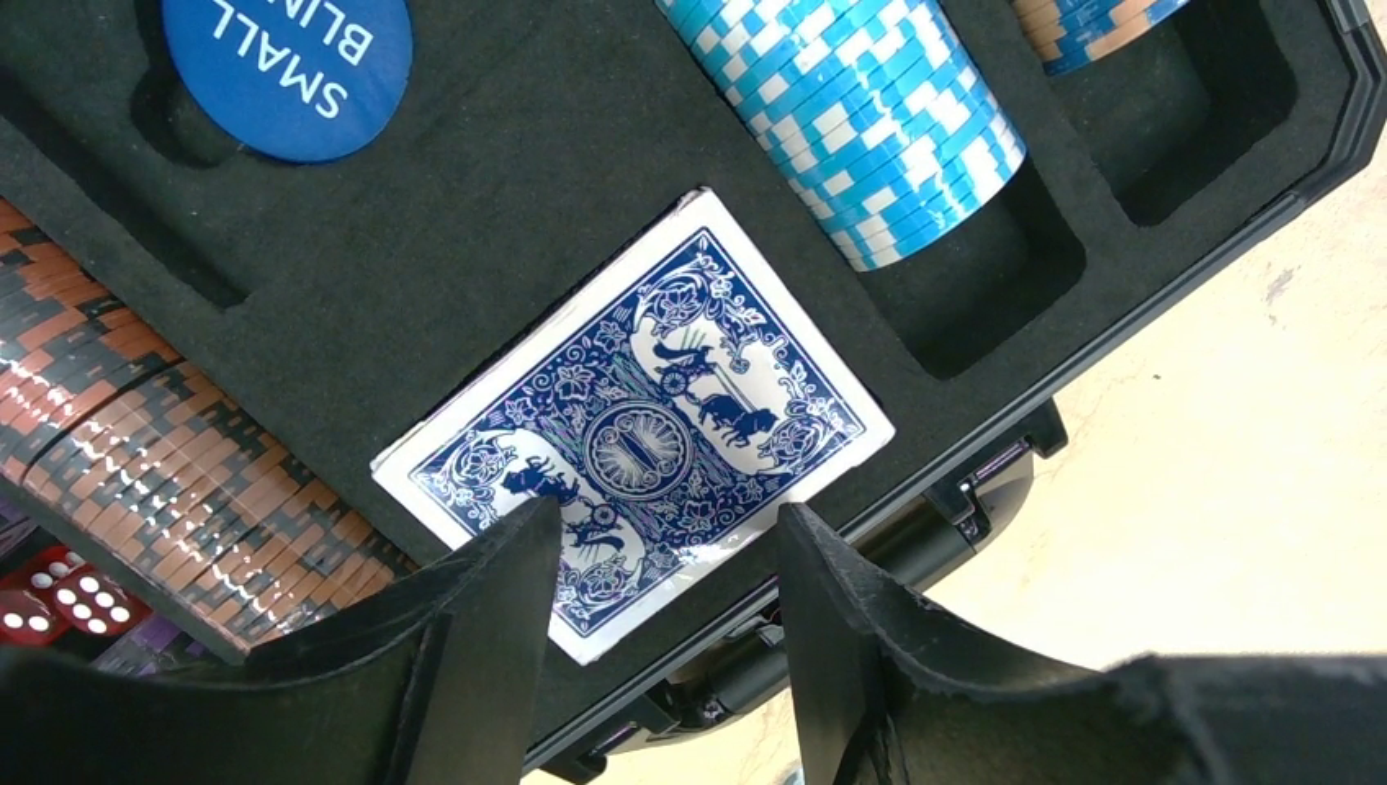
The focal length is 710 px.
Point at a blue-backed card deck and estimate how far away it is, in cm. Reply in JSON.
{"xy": [676, 412], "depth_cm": 14.4}
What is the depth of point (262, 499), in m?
0.14
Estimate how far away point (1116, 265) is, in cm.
14.9
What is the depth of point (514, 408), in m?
0.14
